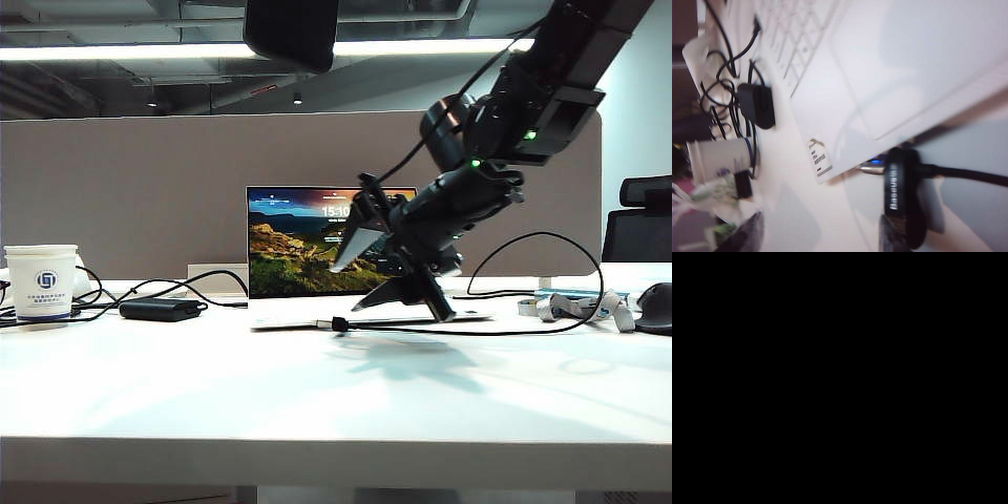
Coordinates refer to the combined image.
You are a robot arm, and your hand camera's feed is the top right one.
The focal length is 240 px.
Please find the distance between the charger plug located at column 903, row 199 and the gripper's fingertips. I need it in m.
~0.040 m
